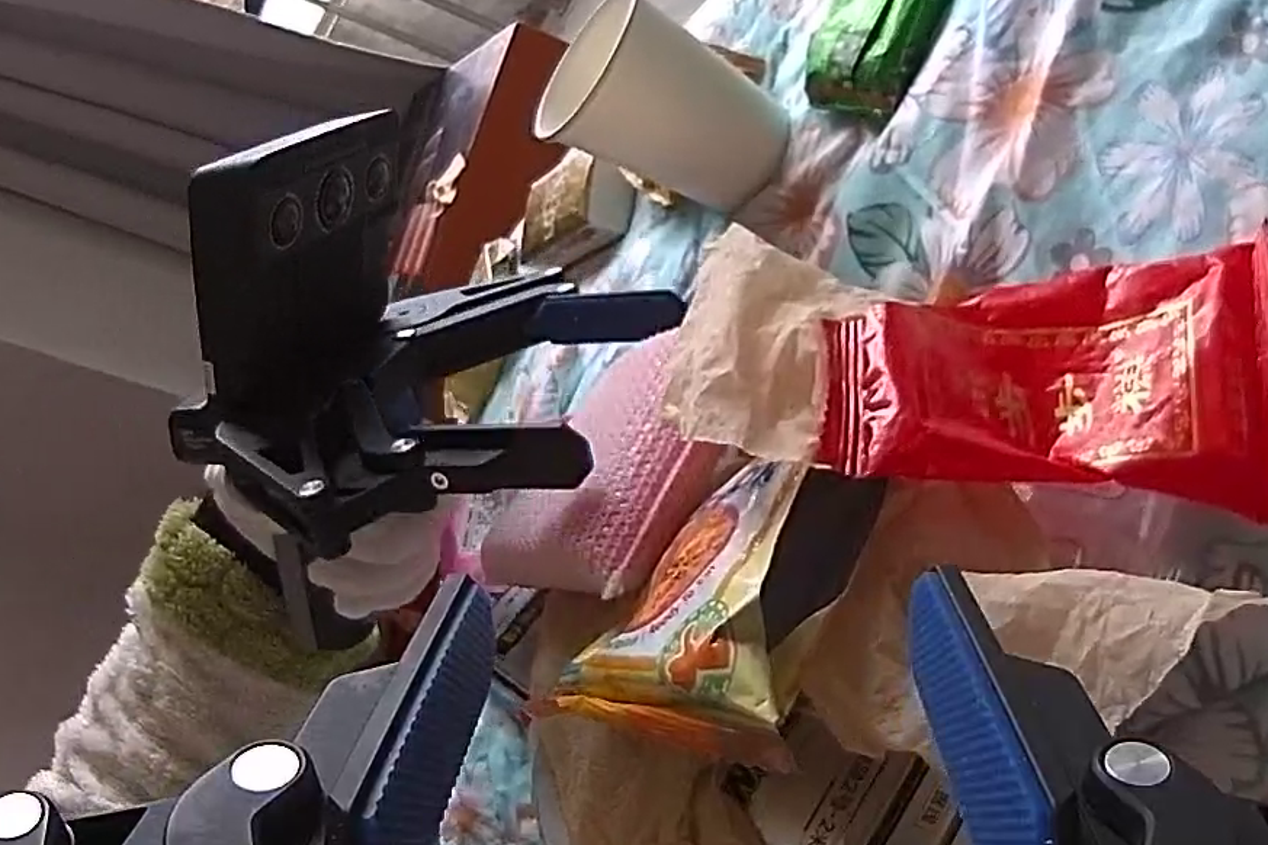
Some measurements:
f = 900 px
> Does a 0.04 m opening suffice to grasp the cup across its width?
Nope.
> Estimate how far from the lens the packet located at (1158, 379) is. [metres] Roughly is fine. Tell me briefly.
Estimated at 0.16 m.
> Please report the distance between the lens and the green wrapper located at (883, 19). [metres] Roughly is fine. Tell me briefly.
0.29 m.
